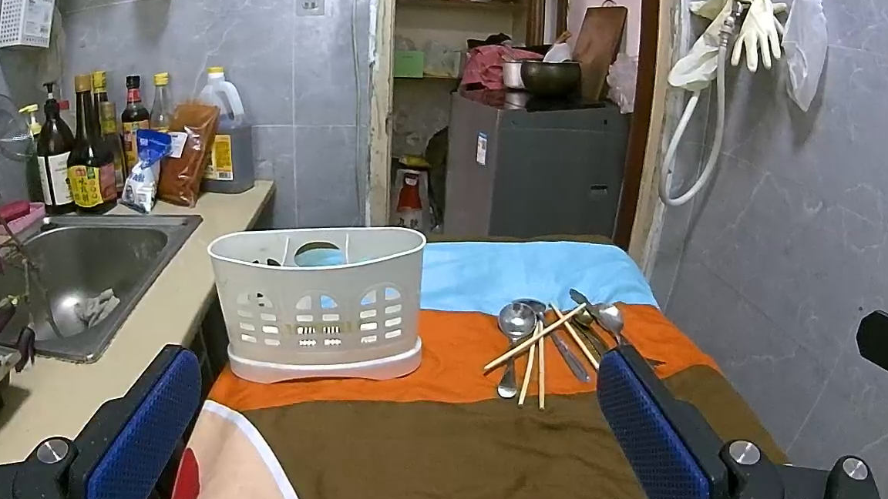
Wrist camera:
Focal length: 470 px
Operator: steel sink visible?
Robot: Yes
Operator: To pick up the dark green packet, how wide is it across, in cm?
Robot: No dark green packet in view
